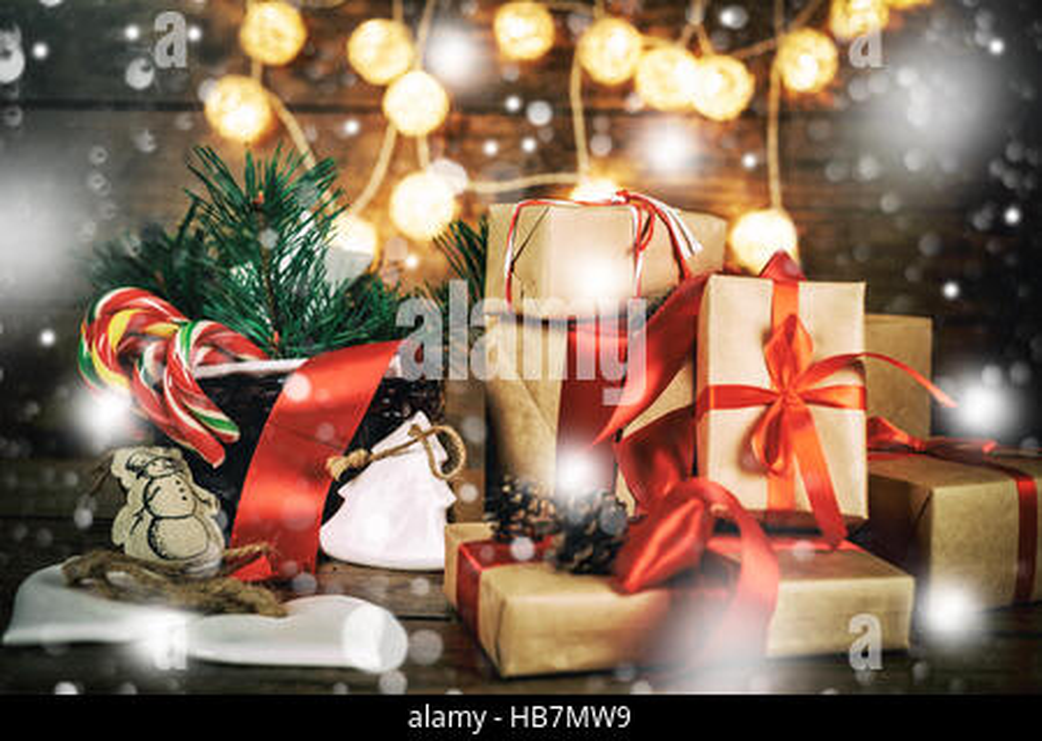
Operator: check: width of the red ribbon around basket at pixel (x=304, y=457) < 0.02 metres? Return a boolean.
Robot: False
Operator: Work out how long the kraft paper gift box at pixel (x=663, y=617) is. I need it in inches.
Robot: Around 8.4 inches.
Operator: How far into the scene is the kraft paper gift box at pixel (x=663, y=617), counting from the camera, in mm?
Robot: Around 486 millimetres.
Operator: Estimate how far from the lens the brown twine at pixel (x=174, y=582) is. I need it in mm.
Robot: Around 546 millimetres.
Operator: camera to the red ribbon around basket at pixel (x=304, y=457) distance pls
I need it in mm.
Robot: Around 613 millimetres.
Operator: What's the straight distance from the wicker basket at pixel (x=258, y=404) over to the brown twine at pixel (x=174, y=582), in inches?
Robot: Around 4.7 inches.
